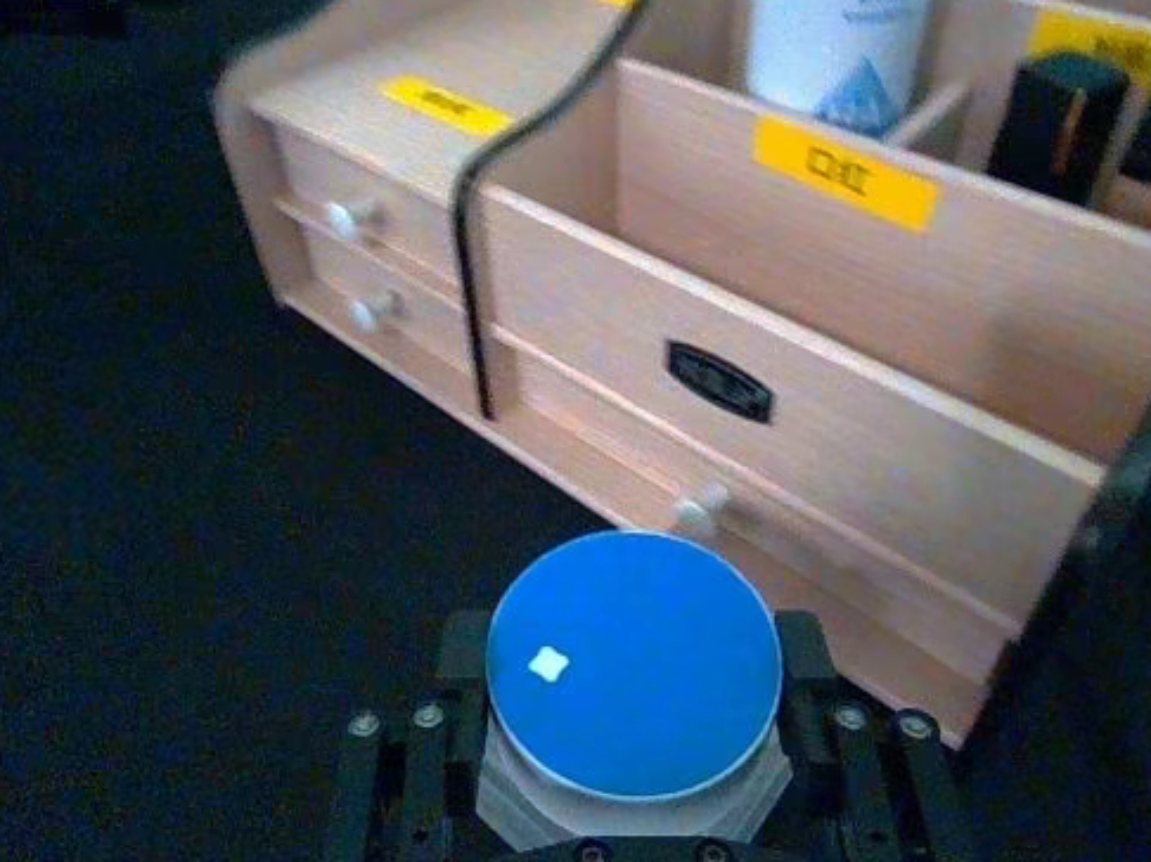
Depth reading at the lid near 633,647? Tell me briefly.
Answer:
Maybe 0.146 m.
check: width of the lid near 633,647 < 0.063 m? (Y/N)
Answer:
Y
